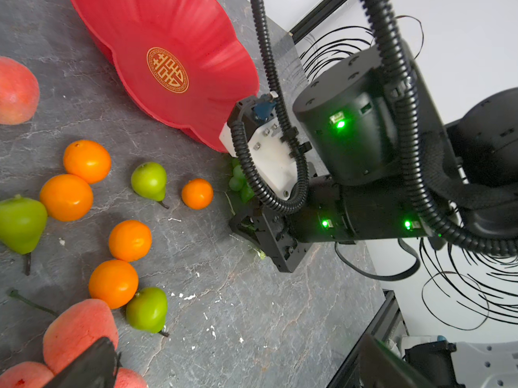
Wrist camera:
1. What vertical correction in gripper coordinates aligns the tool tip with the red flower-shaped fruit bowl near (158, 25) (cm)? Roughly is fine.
up 12 centimetres
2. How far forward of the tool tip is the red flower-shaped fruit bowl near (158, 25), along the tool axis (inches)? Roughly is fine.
14 inches
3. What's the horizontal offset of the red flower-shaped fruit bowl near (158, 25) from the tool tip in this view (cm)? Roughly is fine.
left 10 centimetres
